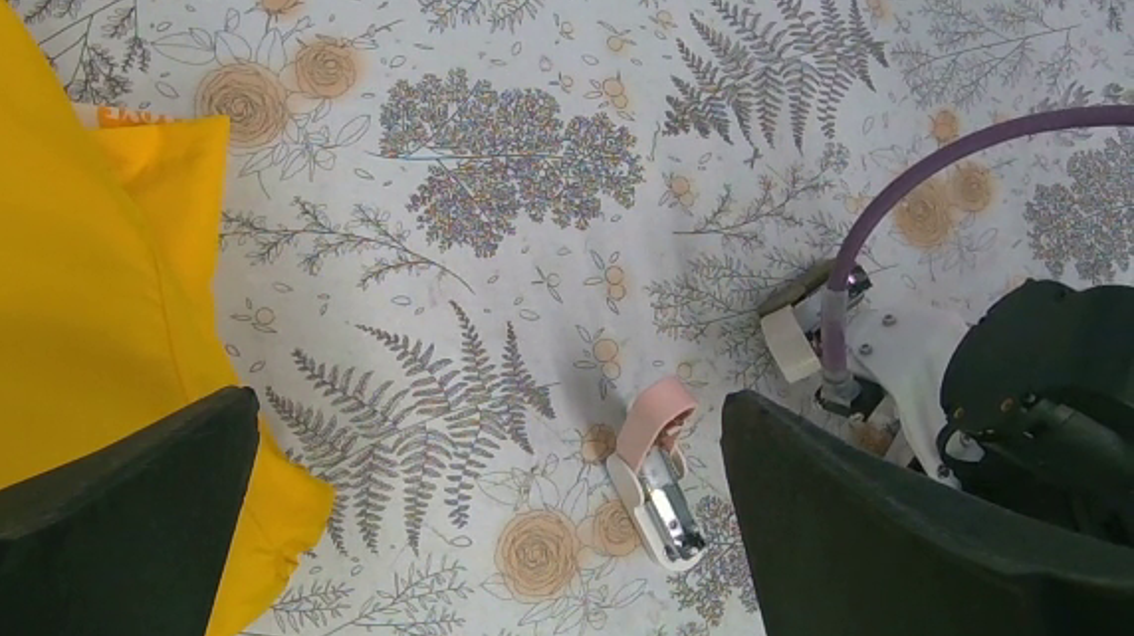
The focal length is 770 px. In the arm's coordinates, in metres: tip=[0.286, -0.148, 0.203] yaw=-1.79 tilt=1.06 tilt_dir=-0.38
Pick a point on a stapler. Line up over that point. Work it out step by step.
Stapler: pixel (665, 506)
Going straight down, the gripper lands at: (364, 413)
Error right in the image ≈ 0.132 m
Error up in the image ≈ -0.040 m
Image right, in the arm's axes = (cos(yaw), sin(yaw)) = (cos(-1.79), sin(-1.79)) = (-0.217, -0.976)
Image up, in the arm's axes = (-sin(yaw), cos(yaw)) = (0.976, -0.217)
Move = error right × image right + error up × image up = 0.132 × (-0.217, -0.976) + (-0.040) × (0.976, -0.217) = (-0.068, -0.120) m
New position = tip + move = (0.286, -0.148) + (-0.068, -0.120) = (0.218, -0.268) m
Distance to move = √((-0.068)² + (-0.120)²) = 0.138 m
Lined up before the move (within 0.02 m)? 0.138 ≥ 0.02, so no
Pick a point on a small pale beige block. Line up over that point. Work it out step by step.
Small pale beige block: pixel (790, 337)
Going straight down, the gripper lands at: (364, 413)
Error right in the image ≈ 0.196 m
Error up in the image ≈ 0.036 m
Image right, in the arm's axes = (cos(yaw), sin(yaw)) = (cos(-1.79), sin(-1.79)) = (-0.217, -0.976)
Image up, in the arm's axes = (-sin(yaw), cos(yaw)) = (0.976, -0.217)
Move = error right × image right + error up × image up = 0.196 × (-0.217, -0.976) + 0.036 × (0.976, -0.217) = (-0.007, -0.199) m
New position = tip + move = (0.286, -0.148) + (-0.007, -0.199) = (0.279, -0.347) m
Distance to move = √((-0.007)² + (-0.199)²) = 0.199 m
Lined up before the move (within 0.02 m)? 0.199 ≥ 0.02, so no
